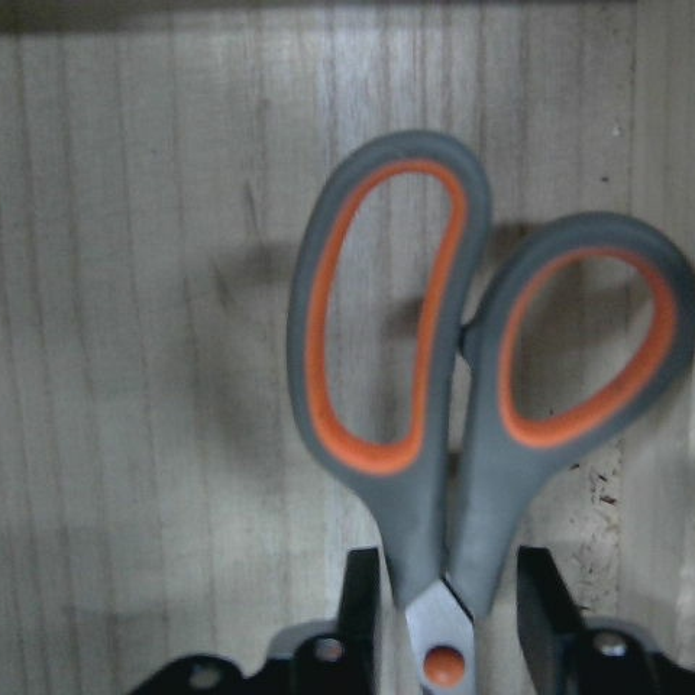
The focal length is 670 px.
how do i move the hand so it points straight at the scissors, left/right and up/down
Left 2 mm, then up 9 mm
